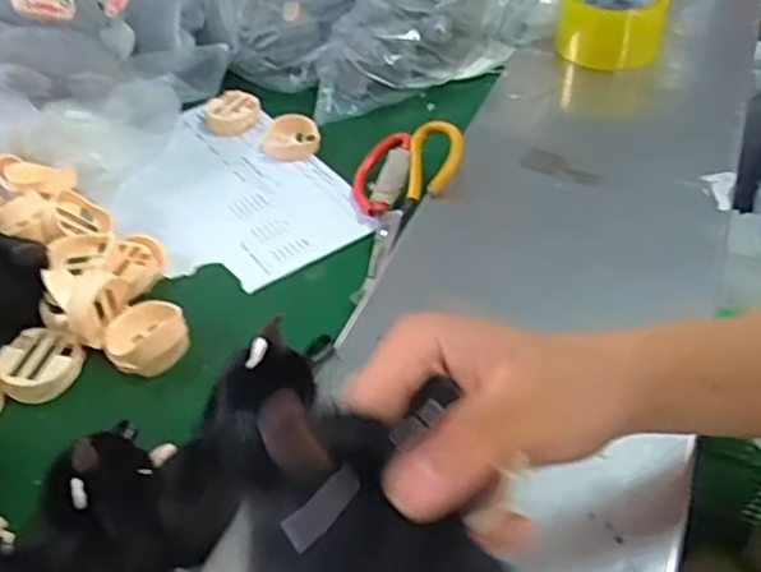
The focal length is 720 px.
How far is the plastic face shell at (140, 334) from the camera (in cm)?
54.7
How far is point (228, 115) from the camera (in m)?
0.771
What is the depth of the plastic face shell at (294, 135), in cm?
74.2
